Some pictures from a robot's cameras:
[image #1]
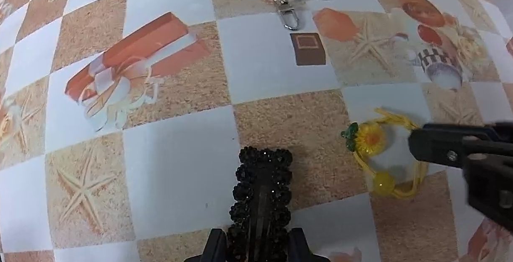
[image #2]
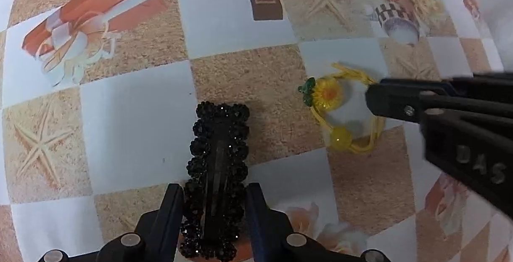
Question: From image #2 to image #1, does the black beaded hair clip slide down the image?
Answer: yes

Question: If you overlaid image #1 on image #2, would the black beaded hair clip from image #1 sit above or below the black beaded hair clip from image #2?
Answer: below

